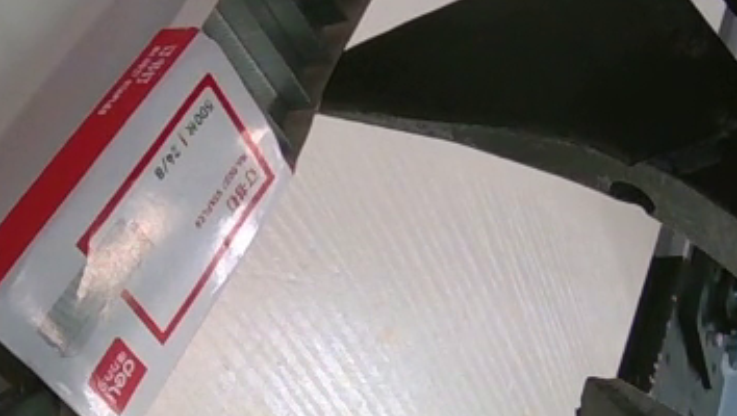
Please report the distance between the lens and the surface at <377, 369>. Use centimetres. 23.9cm
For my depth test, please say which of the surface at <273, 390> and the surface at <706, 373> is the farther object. The surface at <706, 373>
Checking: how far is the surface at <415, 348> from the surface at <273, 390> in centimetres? 6.5cm
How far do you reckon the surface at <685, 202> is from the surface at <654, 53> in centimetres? 3.2cm
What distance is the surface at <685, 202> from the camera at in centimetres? 15.0cm
